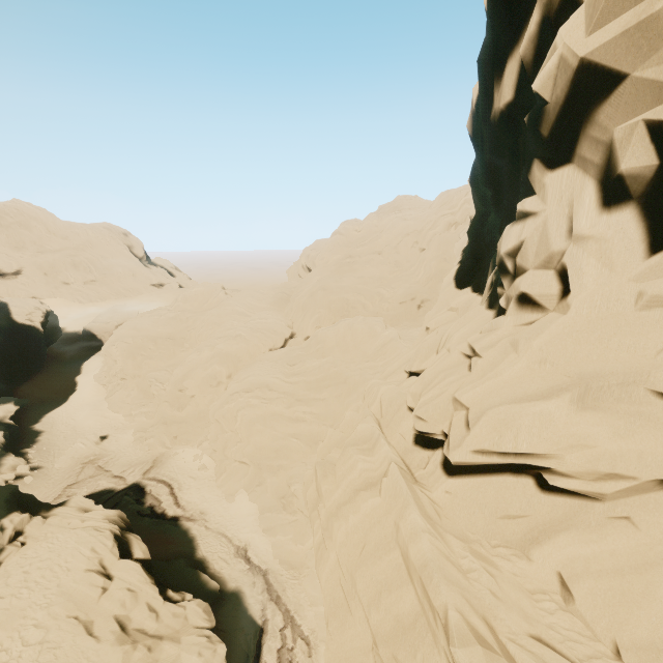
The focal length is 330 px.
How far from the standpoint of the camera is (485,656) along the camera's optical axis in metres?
4.99

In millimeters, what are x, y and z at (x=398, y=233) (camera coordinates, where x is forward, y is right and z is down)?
(42156, 8497, -12449)

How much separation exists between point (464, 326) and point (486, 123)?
590 centimetres

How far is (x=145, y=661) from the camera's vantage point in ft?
48.2

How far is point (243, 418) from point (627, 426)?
27.0m

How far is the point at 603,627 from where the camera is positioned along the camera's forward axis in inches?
236

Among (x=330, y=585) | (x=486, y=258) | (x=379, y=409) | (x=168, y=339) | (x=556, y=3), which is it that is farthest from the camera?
(x=168, y=339)

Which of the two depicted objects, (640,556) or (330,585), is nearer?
(640,556)

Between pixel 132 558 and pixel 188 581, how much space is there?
436 centimetres

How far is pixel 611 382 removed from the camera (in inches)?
238

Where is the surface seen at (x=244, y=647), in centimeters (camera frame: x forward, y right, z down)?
(1930, -504, 1842)

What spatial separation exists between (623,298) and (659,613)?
548 centimetres

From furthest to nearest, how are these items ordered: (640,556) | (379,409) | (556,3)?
(379,409) → (640,556) → (556,3)

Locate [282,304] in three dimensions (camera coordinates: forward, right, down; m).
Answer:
(48.31, -7.17, -4.00)

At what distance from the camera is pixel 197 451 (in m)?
35.8

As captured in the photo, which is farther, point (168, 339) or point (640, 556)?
point (168, 339)

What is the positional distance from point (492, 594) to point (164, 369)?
44.1m

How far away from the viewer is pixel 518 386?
6.77 meters

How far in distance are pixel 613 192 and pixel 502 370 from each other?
387cm

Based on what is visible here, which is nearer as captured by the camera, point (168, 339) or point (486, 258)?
point (486, 258)

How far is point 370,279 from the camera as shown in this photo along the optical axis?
4084 cm

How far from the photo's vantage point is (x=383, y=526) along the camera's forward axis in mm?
8344

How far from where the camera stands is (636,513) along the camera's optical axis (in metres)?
6.41
